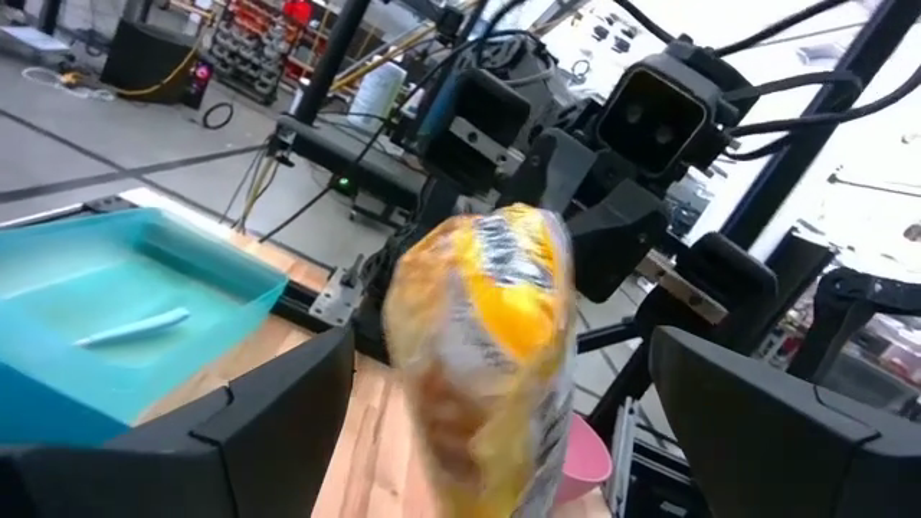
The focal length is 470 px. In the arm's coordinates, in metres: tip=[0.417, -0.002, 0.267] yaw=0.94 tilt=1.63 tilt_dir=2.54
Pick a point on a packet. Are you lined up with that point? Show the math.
Packet: at (490, 331)
Where the gripper would land if it went straight down: (507, 345)
Gap right in the image ≈ -0.007 m
Gap up in the image ≈ -0.008 m, ignoring height (the point only appears above the landing spot because of the viewpoint)
Image right, in the arm's axes = (cos(yaw), sin(yaw)) = (cos(0.94), sin(0.94)) = (0.590, 0.808)
Image up, in the arm's axes = (-sin(yaw), cos(yaw)) = (-0.808, 0.590)
Move = gap right × image right + gap up × image up = -0.007 × (0.590, 0.808) + (-0.008) × (-0.808, 0.590) = (0.002, -0.010) m
Goal = tip + move = (0.417, -0.002) + (0.002, -0.010) = (0.419, -0.012) m
Length of the move = √(0.002² + (-0.010)²) = 0.010 m
Lined up (within 0.02 m)? 0.010 < 0.02, so yes
